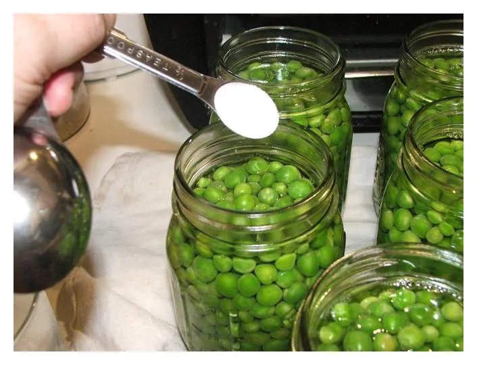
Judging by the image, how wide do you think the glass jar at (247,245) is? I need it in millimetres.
77 mm.
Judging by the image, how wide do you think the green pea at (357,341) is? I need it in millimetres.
9 mm.
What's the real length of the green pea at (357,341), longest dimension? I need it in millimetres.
13 mm.
